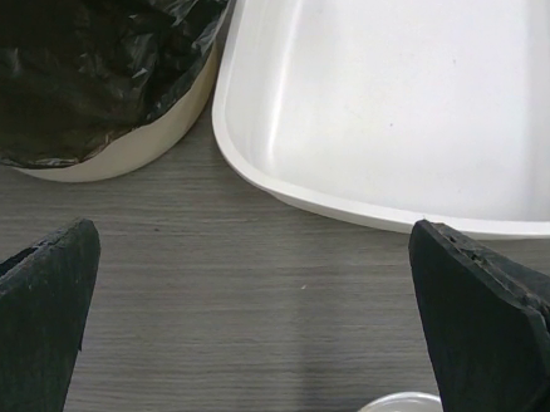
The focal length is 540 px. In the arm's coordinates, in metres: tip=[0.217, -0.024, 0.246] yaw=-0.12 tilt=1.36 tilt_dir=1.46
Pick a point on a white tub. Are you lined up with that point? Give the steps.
White tub: at (430, 97)
Spot straight below the gripper: (285, 363)
Gap right in the image ≈ 0.121 m
Gap up in the image ≈ 0.204 m
Image right, in the arm's axes = (cos(yaw), sin(yaw)) = (cos(-0.12), sin(-0.12)) = (0.993, -0.120)
Image up, in the arm's axes = (-sin(yaw), cos(yaw)) = (0.120, 0.993)
Move = gap right · image right + gap up · image up = 0.121 · (0.993, -0.120) + 0.204 · (0.120, 0.993) = (0.145, 0.188) m
Goal = tip + move = (0.217, -0.024) + (0.145, 0.188) = (0.362, 0.164) m
Length of the move = √(0.145² + 0.188²) = 0.237 m
Lined up (within 0.02 m)? 0.237 ≥ 0.02, so no
